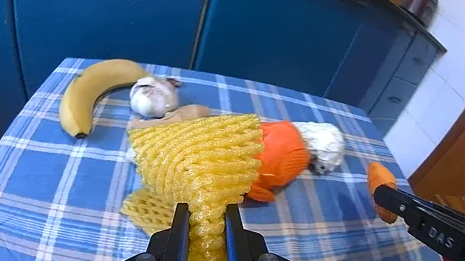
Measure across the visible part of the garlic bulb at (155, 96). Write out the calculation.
Real span ≈ 5.4 cm
Opposite edges: (129, 96), (177, 96)
Apparent span = 177 − 129 = 48 px
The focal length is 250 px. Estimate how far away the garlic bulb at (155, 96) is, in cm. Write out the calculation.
Distance = focal length × real span ÷ apparent span = 250 × 5.4 ÷ 48 = 28.1 cm
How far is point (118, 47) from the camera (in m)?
0.453
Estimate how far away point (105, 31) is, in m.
0.418
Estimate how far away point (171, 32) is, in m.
0.470
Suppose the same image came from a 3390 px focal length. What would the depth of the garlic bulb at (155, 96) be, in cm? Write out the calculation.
Distance = focal length × real span ÷ apparent span = 3390 × 5.4 ÷ 48 = 381.4 cm
